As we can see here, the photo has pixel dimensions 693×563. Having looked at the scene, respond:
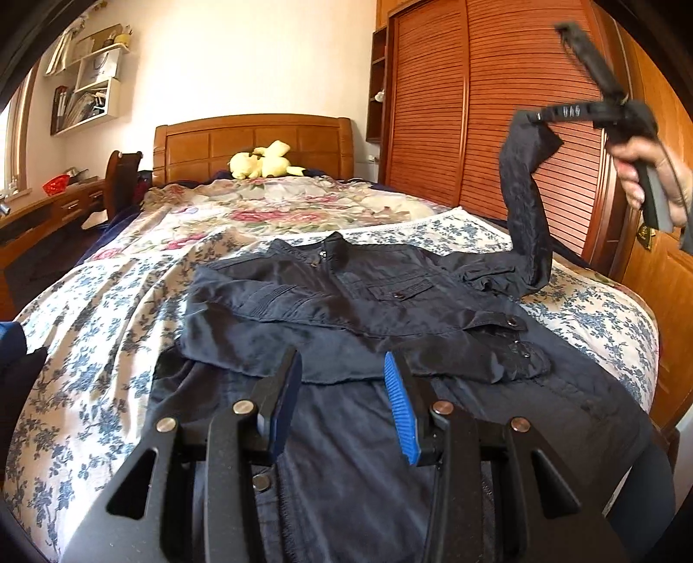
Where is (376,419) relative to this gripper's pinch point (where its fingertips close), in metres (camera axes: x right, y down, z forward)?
(0.027, 0.078, 0.076)

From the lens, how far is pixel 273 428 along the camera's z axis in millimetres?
67

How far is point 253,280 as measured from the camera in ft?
1.330

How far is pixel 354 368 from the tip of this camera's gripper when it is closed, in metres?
0.143

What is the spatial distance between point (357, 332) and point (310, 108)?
1.970 m

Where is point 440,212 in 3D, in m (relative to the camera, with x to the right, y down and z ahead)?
(0.337, -0.266, 0.868)

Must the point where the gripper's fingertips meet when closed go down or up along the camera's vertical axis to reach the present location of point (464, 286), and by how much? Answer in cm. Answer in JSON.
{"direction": "up", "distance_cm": 3.7}

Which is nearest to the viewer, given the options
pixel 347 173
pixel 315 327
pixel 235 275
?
pixel 315 327

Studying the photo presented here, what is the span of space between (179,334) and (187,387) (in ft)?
0.426

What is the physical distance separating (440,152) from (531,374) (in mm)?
1276

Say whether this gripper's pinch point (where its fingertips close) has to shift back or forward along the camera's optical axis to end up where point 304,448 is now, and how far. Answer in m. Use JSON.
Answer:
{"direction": "forward", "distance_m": 0.049}

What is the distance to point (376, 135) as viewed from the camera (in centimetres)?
184.2

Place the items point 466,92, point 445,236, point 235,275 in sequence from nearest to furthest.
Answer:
1. point 235,275
2. point 445,236
3. point 466,92

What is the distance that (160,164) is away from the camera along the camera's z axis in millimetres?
1322

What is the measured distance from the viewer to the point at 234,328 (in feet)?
1.036

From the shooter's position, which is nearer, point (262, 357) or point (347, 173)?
point (262, 357)

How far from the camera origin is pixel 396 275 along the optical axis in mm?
489

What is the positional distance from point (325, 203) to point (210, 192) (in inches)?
26.52

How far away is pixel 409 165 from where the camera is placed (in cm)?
144.9

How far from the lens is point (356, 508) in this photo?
128 mm

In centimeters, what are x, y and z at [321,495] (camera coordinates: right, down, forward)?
(-1.6, 13.9, 13.9)

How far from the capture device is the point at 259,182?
4.603 feet

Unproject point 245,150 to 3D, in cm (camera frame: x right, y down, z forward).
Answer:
(-66.9, -93.3, 153.8)

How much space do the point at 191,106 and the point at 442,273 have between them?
6.413 feet

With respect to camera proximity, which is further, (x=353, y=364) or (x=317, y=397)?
(x=353, y=364)

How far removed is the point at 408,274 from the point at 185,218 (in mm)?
890

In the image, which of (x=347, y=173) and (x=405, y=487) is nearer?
(x=405, y=487)
